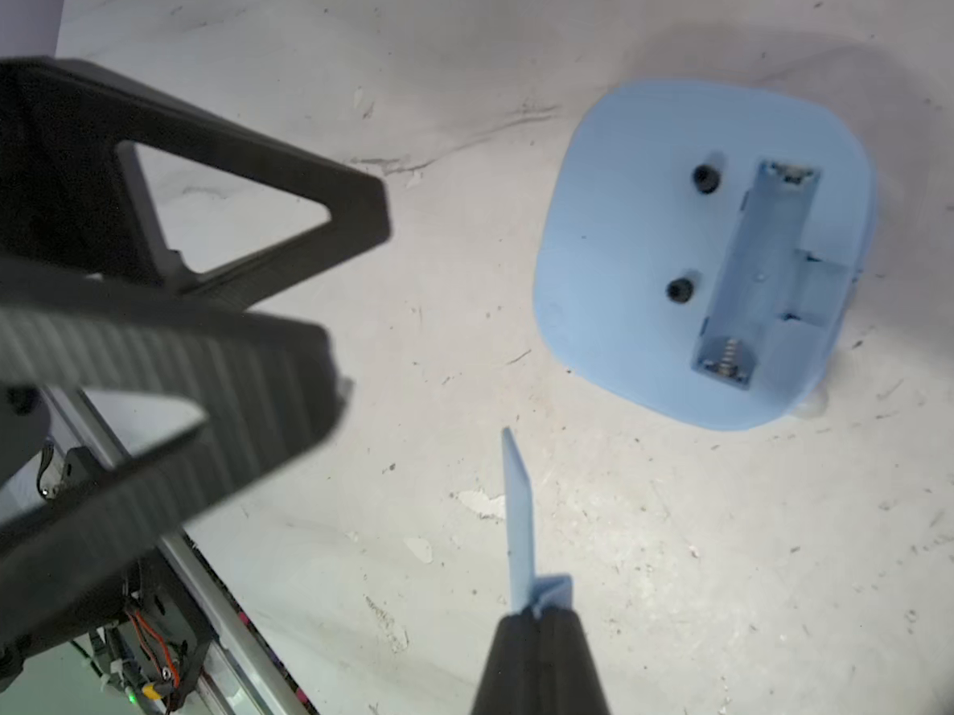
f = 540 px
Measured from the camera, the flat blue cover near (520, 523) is 3.9in away.
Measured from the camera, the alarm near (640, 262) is 6.4in away.
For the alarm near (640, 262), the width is 3.5in.
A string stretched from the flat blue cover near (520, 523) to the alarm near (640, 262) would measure 3.5in.
